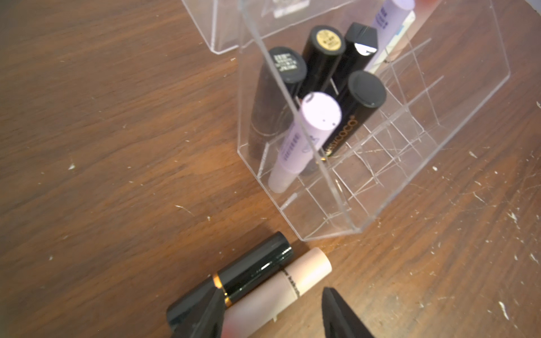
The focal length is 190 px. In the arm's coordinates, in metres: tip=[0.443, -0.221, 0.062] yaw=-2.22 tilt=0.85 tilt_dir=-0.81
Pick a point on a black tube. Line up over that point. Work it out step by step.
Black tube: pixel (257, 263)
Going straight down, the gripper lands at: (264, 286)
Error right in the picture ≈ -0.005 m
Error up in the picture ≈ 0.013 m
Picture right, in the arm's axes = (cos(yaw), sin(yaw)) = (cos(-2.22), sin(-2.22)) = (-0.605, -0.797)
Picture up, in the arm's axes = (-sin(yaw), cos(yaw)) = (0.797, -0.605)
Move = error right · picture right + error up · picture up = -0.005 · (-0.605, -0.797) + 0.013 · (0.797, -0.605) = (0.013, -0.004) m
New position = tip + move = (0.443, -0.221) + (0.013, -0.004) = (0.456, -0.225) m
Distance to move = √(0.013² + (-0.004)²) = 0.014 m
Lined up before moving (within 0.02 m)? 0.014 < 0.02, so yes
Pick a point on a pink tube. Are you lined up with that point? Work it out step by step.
Pink tube: pixel (305, 272)
Going straight down, the gripper lands at: (264, 286)
Error right in the picture ≈ 0.026 m
Error up in the picture ≈ 0.007 m
Picture right, in the arm's axes = (cos(yaw), sin(yaw)) = (cos(-2.22), sin(-2.22)) = (-0.605, -0.797)
Picture up, in the arm's axes = (-sin(yaw), cos(yaw)) = (0.797, -0.605)
Move = error right · picture right + error up · picture up = 0.026 · (-0.605, -0.797) + 0.007 · (0.797, -0.605) = (-0.010, -0.025) m
New position = tip + move = (0.443, -0.221) + (-0.010, -0.025) = (0.433, -0.246) m
Distance to move = √((-0.010)² + (-0.025)²) = 0.027 m
Lined up (within 0.02 m)? 0.027 ≥ 0.02, so no
